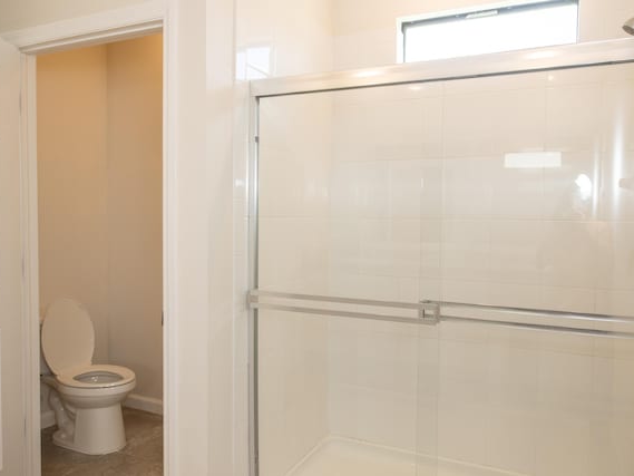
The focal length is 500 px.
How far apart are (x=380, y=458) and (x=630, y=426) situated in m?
1.02

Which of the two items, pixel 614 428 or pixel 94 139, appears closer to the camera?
pixel 614 428

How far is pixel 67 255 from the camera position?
3.20 meters

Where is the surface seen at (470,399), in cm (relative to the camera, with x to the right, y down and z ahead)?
(65, 69, 212)

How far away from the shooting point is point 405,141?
2.01 m

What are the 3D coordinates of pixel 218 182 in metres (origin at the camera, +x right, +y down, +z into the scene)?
(-0.35, -0.20, 1.80)

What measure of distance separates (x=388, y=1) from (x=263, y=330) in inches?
72.4

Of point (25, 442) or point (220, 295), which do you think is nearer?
point (220, 295)

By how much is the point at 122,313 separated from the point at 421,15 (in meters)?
2.63

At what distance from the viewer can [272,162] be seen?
2.06m

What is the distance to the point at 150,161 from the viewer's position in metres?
3.25

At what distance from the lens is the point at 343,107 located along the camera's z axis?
2.05 metres

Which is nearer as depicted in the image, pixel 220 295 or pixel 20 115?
pixel 220 295

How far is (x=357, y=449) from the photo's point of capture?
2.34m

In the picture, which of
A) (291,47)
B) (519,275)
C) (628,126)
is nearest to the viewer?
(628,126)

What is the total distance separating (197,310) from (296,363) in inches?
25.6

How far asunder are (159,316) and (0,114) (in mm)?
1627

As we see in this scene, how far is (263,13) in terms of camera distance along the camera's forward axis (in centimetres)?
204

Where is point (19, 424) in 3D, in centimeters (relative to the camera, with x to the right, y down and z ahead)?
(-128, 80, 217)

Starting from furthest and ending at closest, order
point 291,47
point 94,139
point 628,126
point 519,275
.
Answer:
point 94,139 → point 291,47 → point 519,275 → point 628,126

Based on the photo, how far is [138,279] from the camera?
131 inches

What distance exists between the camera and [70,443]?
2.84 m

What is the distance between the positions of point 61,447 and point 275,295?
1786 mm
